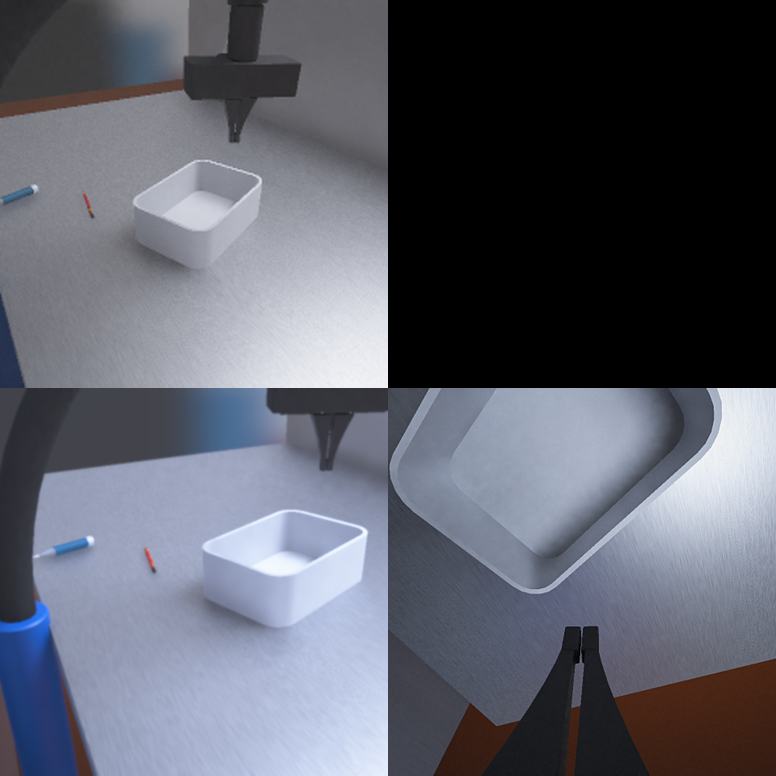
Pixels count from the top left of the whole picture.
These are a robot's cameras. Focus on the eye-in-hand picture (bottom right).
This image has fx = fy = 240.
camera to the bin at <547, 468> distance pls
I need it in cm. around 27.4 cm
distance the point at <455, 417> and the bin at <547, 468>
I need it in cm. around 8.9 cm
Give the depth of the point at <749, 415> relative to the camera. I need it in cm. around 23.2 cm
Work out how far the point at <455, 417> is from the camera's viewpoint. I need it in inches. around 8.9 in
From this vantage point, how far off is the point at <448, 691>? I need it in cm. around 63.3 cm
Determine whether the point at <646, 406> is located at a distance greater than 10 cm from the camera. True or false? true
